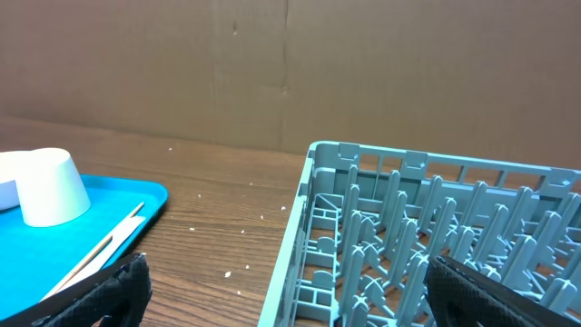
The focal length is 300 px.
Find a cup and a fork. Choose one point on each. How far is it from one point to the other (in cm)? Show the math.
Cup: pixel (49, 186), depth ≈ 36.8 cm
Fork: pixel (100, 245), depth ≈ 34.0 cm
Offset across the image ≈ 10.6 cm
Depth offset = 36.8 - 34.0 = 2.8 cm
Total distance = √(offset across the image² + depth offset²) = √(10.6² + 2.8²) = 11.0 cm
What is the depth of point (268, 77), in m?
0.589
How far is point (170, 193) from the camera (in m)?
0.471
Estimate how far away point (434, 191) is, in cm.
38.3
